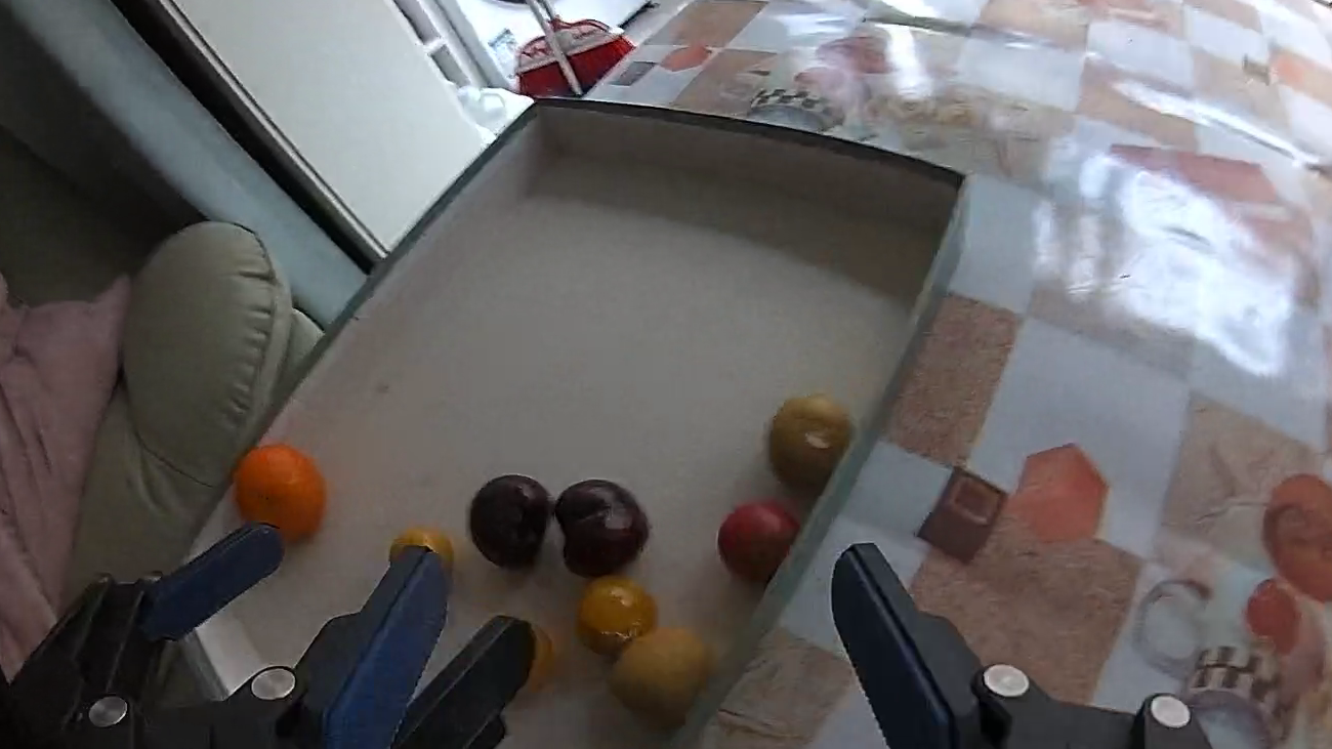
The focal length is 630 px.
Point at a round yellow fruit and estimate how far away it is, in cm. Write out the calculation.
Position in the image: (808, 434)
Edges: (782, 480), (830, 398)
Apparent size = √((830 - 782)² + (480 - 398)²) = 95 px
Actual size ≈ 2.7 cm
Distance = focal length · actual size / apparent size = 630 · 2.7 / 95 = 17.9 cm
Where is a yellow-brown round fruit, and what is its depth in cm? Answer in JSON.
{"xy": [666, 666], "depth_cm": 14.6}
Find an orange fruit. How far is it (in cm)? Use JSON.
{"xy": [280, 486], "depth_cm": 21.9}
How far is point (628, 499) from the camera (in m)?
0.18
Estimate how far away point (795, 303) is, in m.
0.22
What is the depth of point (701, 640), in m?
0.15
